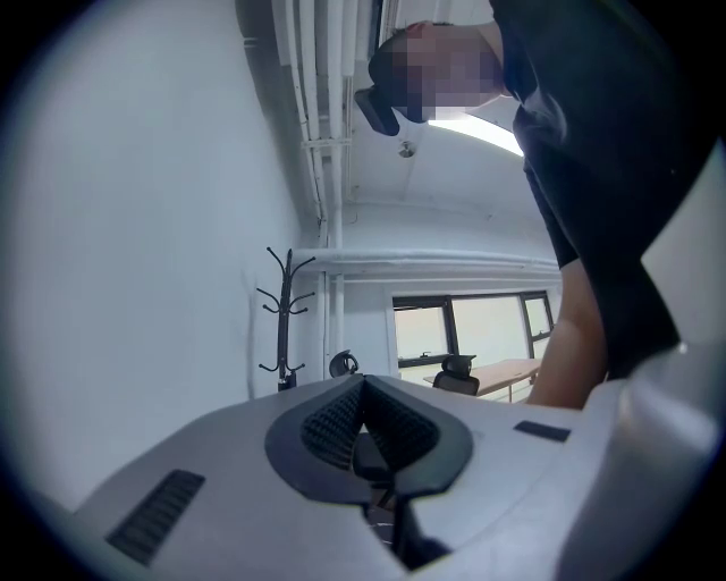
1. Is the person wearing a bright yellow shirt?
No, it's dark.
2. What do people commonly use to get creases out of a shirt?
A clothes iron
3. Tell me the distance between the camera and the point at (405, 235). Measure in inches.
about 85.9 inches
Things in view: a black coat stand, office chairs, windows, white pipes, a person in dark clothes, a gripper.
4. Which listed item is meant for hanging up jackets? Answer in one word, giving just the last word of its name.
Stand
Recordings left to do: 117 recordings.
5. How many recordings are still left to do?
There are 117 recordings left to do.
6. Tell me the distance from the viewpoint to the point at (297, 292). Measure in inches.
about 74.2 inches
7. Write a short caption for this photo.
Gripper's view of a white-walled office
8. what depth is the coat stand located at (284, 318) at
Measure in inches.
about 36.5 inches
